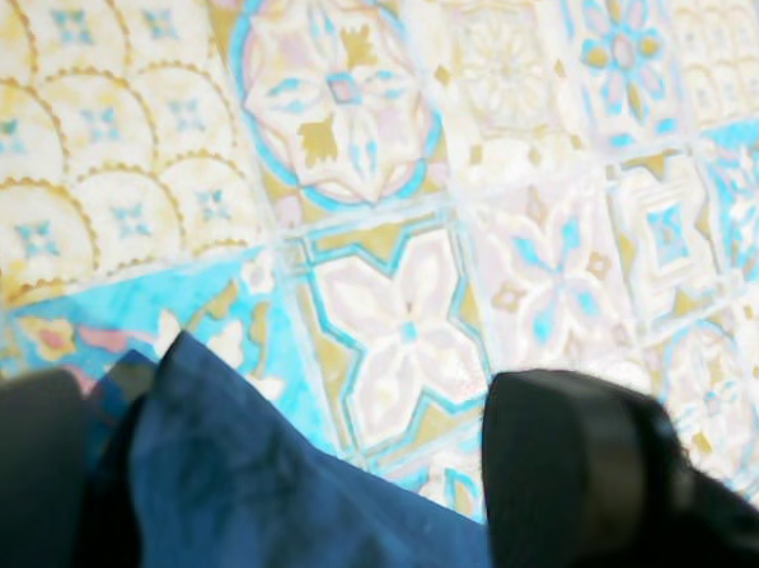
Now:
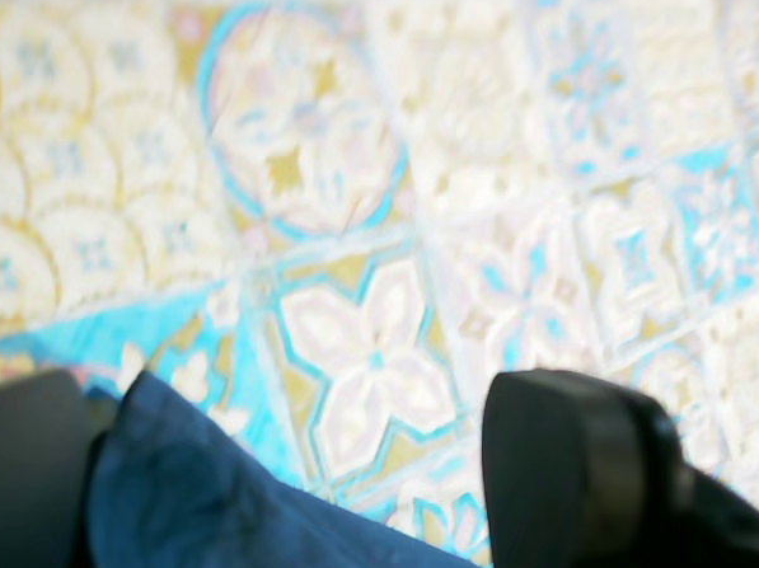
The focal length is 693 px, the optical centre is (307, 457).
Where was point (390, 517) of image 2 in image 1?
[423, 487]
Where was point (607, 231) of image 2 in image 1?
[640, 205]
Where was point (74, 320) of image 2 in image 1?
[112, 285]
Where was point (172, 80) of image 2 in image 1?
[206, 47]
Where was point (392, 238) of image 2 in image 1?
[425, 208]
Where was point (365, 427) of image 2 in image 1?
[398, 397]
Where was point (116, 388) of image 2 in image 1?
[153, 352]
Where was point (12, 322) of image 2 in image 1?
[51, 285]
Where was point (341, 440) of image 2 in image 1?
[374, 410]
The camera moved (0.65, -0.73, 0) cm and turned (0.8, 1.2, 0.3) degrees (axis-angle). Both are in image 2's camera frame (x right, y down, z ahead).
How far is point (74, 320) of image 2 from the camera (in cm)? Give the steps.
Match in image 1: (112, 285)
Lens distortion: small
Without the rotation = (112, 285) rotated by (-0.8, -1.2, -0.3) degrees = (96, 295)
Parallax in y = 295 - 320 = -25 px
Pixels from centre = 295 - 457 = -162 px
Depth = (focal length * move down - pixels from centre * move ahead) / parallax = (693 * (-0.73) - (-162) * 0) / (-25) = (-505.89 - 0) / (-25) = -505.89 / (-25) = 20.2 cm
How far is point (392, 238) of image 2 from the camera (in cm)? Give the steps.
Match in image 1: (425, 208)
Lens distortion: small
Without the rotation = (425, 208) rotated by (-0.8, -1.2, -0.3) degrees = (408, 219)
Parallax in y = 219 - 238 = -19 px
Pixels from centre = 219 - 457 = -238 px
Depth = (focal length * move down - pixels from centre * move ahead) / parallax = (693 * (-0.73) - (-238) * 0) / (-19) = (-505.89 - 0) / (-19) = -505.89 / (-19) = 26.6 cm
